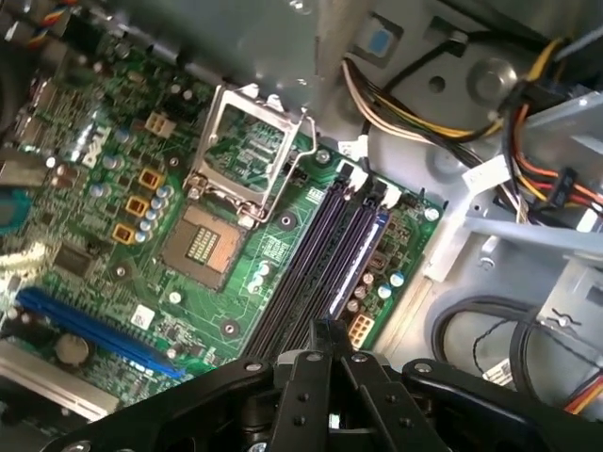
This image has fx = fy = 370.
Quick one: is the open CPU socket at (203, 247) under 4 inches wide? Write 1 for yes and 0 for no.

1

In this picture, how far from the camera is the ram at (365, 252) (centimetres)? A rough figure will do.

20 centimetres from the camera.

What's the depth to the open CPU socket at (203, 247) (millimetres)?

It's roughly 224 millimetres from the lens.

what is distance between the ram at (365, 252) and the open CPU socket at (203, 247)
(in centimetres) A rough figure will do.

Looks like 10 centimetres.

